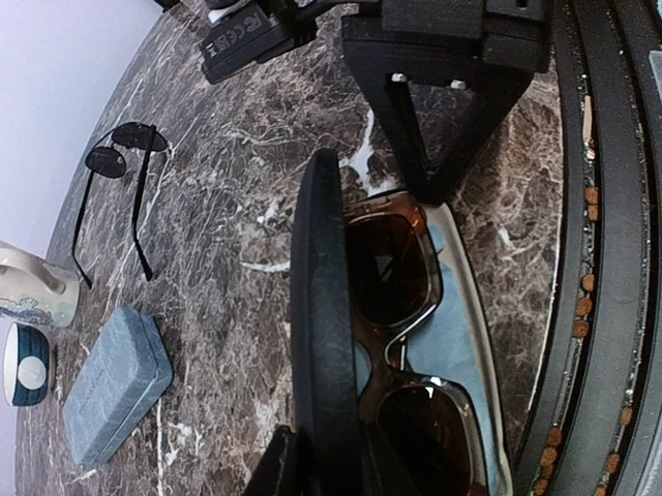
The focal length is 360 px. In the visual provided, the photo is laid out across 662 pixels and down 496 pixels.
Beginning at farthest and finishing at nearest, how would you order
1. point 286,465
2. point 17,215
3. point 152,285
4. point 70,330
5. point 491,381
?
point 17,215 > point 70,330 > point 152,285 > point 491,381 > point 286,465

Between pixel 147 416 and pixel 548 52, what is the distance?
1.044ft

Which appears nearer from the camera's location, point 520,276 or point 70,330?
point 520,276

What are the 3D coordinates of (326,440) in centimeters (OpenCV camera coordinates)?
(0.1, 4.2, 7.1)

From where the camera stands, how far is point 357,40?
0.341 feet

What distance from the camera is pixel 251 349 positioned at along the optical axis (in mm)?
202

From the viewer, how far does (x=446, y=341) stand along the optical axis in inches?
5.39

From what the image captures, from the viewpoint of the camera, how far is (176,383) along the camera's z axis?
228mm

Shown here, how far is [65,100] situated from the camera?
20.16 inches

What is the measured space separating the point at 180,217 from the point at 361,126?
0.17m

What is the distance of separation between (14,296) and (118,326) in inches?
7.75

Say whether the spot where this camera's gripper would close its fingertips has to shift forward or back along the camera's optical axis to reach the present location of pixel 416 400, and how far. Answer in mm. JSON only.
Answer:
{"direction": "forward", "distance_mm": 30}

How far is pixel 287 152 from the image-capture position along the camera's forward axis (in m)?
0.24

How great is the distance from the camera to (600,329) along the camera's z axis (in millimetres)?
113

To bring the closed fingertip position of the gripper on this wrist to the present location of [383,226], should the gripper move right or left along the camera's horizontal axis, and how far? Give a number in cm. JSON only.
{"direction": "right", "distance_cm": 2.4}

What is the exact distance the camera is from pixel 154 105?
402 millimetres

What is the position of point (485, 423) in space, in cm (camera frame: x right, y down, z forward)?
(6.5, 6.9, 11.9)

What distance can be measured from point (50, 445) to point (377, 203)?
0.53 meters

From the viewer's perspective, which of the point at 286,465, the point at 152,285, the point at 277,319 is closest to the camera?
the point at 286,465

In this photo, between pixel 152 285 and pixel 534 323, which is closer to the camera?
pixel 534 323

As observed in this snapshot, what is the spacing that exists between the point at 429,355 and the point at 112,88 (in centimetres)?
75.4

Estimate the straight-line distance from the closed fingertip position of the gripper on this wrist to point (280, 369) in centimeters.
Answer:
9.9

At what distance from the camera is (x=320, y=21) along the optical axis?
0.27 m

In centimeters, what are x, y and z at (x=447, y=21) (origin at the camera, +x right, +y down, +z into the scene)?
(3.3, -6.0, 7.6)

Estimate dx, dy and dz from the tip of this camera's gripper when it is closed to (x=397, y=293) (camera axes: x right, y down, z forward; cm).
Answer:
(2.9, -3.5, 5.4)

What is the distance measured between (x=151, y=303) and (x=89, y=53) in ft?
1.98

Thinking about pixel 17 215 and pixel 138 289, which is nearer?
pixel 138 289
